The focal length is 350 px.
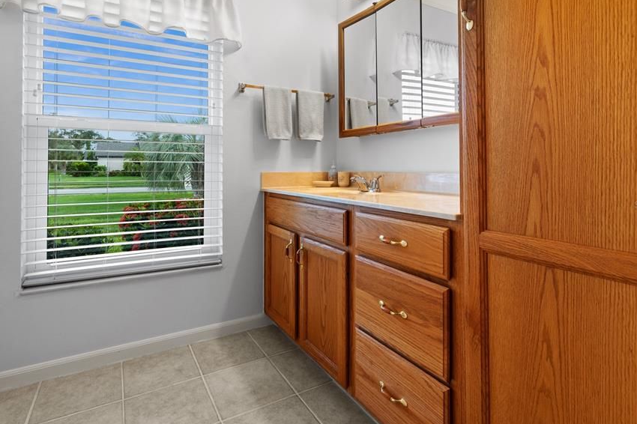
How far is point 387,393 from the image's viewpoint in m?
1.24

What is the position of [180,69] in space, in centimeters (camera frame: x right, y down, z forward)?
(-81, -83, 197)

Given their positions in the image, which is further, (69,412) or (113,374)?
(113,374)

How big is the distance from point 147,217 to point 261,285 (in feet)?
2.69

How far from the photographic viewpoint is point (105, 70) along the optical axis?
176cm

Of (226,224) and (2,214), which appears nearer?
(2,214)

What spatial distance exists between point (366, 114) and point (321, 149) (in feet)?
1.46

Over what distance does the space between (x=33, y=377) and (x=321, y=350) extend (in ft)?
4.64

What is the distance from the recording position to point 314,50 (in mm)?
2388

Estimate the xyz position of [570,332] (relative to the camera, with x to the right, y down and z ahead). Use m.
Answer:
(0.53, 0.25, 0.79)

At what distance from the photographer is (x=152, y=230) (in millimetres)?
1943

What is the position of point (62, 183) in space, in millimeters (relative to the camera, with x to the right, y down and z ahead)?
(-1302, -143, 1688)

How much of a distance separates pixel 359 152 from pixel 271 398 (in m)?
1.52

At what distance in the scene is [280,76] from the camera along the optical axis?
227cm

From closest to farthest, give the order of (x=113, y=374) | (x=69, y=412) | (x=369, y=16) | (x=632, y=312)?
(x=632, y=312), (x=69, y=412), (x=113, y=374), (x=369, y=16)

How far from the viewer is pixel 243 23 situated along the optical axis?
2.12 meters

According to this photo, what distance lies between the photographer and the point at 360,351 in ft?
4.51

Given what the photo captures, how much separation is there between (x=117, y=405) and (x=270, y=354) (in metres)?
0.77

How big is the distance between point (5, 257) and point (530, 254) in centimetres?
209

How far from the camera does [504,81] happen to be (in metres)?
0.88

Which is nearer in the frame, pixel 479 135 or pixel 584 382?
pixel 584 382

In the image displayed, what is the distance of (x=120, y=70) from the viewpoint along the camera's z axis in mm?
1774

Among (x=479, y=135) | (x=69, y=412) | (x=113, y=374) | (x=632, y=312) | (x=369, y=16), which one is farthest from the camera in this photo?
(x=369, y=16)
